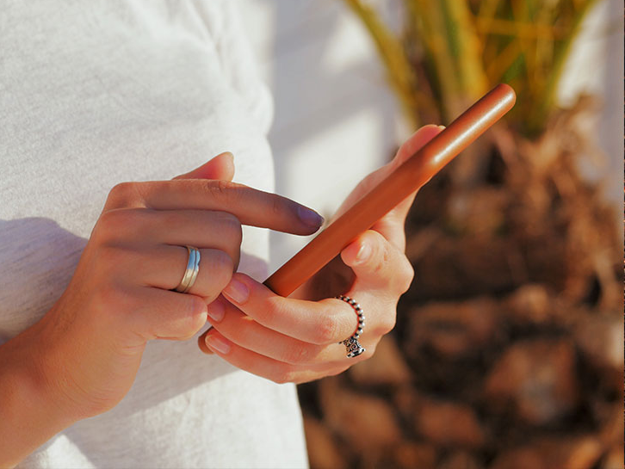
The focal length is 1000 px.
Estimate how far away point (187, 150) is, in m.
0.441
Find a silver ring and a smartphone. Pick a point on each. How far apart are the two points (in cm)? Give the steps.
Silver ring: pixel (353, 339), depth ≈ 41.9 cm
Smartphone: pixel (393, 190), depth ≈ 35.8 cm
Offset in the image plane ≈ 6.2 cm
Depth offset = 41.9 - 35.8 = 6.1 cm
Total distance = √(offset in the image plane² + depth offset²) = √(6.2² + 6.1²) = 8.7 cm
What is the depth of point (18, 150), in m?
0.422
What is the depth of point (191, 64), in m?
0.466
